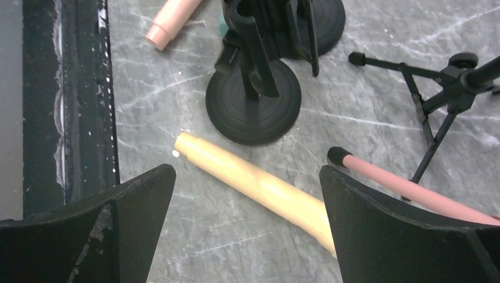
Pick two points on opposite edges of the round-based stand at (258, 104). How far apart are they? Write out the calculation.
True size ≈ 11.1 cm
Edges: (208, 114), (300, 96)
Size in pixels = √((300 - 208)² + (114 - 96)²) = 94 px
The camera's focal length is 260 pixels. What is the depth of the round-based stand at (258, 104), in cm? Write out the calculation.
Distance = focal length × true size / size in pixels = 260 × 11.1 / 94 = 30.7 cm
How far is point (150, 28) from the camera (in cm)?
34.8
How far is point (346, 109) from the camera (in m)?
0.306
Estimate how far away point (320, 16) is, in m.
0.316
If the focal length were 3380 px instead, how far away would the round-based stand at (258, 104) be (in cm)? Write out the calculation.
Distance = focal length × true size / size in pixels = 3380 × 11.1 / 94 = 399.1 cm
